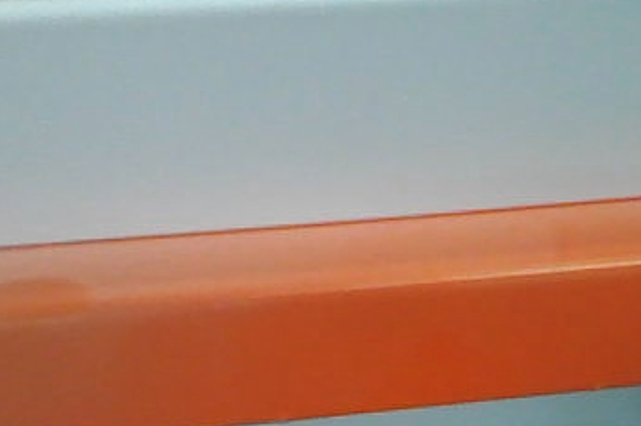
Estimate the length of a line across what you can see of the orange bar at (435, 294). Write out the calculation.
Actual size ≈ 3.0 cm
Opposite edges: (429, 218), (444, 402)
Size in pixels = sqrt((444 - 429)^2 + (402 - 218)^2) = 185 px
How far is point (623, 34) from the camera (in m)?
0.143
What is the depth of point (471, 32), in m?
0.139
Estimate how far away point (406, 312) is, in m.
0.138
